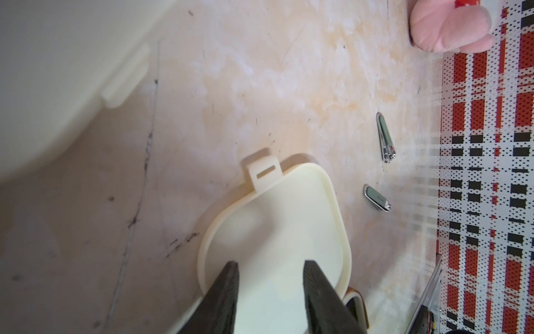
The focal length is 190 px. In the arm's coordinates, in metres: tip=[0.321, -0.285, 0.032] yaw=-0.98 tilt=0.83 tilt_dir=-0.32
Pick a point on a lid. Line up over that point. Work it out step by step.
Lid: pixel (274, 226)
Where the gripper would land: (254, 261)
Gap right in the picture: about 0.014 m
Gap up in the picture: about 0.016 m
Picture right, in the arm's axes = (cos(yaw), sin(yaw)) = (cos(-0.98), sin(-0.98)) = (0.557, -0.830)
Picture up, in the arm's axes = (-sin(yaw), cos(yaw)) = (0.830, 0.557)
Move = gap right * picture right + gap up * picture up = 0.014 * (0.557, -0.830) + 0.016 * (0.830, 0.557) = (0.021, -0.003) m
New position = tip + move = (0.321, -0.285) + (0.021, -0.003) = (0.342, -0.288) m
Length of the move = sqrt(0.021^2 + (-0.003)^2) = 0.021 m
Already lined up (within 0.02 m)? 0.021 >= 0.02, so no
